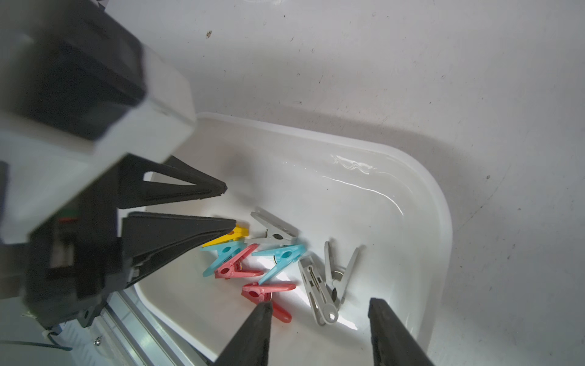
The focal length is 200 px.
If the picture were rotated 90 degrees clockwise, would the light blue clothespin @ 230,248 appear below or above the grey clothespin @ 324,308?
=> above
Suppose the grey clothespin @ 324,308 stays put and the light blue clothespin @ 230,248 is blown toward it. Would the light blue clothespin @ 230,248 drift to the right in the photo?
=> yes
Treating the image as a 2D array with row 0 at the bottom, is the light blue clothespin @ 230,248 in a lower-numbered row than the grey clothespin @ 324,308?
=> no
